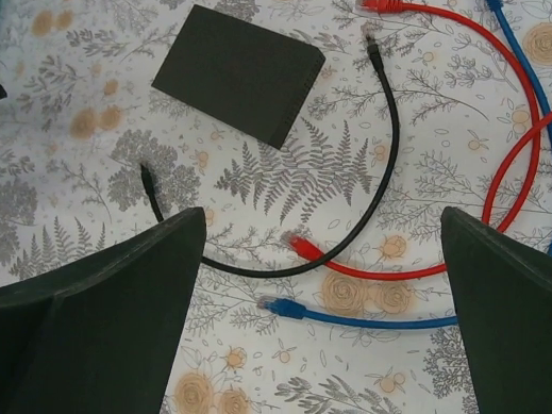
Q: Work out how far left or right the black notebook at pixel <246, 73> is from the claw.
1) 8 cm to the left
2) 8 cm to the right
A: 1)
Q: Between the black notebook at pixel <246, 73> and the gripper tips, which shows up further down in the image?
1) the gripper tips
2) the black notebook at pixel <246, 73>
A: 1)
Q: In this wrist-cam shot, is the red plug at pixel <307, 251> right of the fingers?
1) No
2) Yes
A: 1)
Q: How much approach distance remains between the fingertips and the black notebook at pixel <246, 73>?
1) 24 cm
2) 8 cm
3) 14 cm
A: 1)
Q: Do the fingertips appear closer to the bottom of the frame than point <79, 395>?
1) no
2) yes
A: 1)
